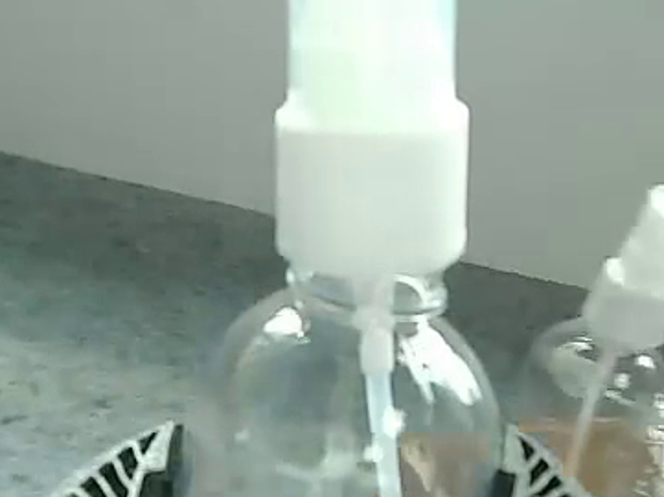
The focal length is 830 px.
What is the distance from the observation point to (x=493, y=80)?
0.446 metres

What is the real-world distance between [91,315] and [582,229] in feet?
0.900

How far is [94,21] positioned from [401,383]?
1.315ft

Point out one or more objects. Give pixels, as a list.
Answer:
- clear bottle (300, 396)

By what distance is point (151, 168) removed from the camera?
1.605ft

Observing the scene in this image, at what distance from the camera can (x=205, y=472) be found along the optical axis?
0.113 metres

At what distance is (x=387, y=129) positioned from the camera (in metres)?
0.093

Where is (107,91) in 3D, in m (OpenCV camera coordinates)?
(-0.128, -0.090, 0.471)

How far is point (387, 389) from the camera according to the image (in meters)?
0.104

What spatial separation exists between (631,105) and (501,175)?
73mm

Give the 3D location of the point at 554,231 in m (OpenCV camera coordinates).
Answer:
(0.125, -0.010, 0.480)

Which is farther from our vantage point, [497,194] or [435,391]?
[497,194]

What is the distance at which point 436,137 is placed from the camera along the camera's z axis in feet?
0.312

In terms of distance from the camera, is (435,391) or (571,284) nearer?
(435,391)

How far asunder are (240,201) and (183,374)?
164mm

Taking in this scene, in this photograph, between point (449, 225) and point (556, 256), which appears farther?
point (556, 256)

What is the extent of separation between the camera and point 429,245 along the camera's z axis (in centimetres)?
9.9

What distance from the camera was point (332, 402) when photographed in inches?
4.09
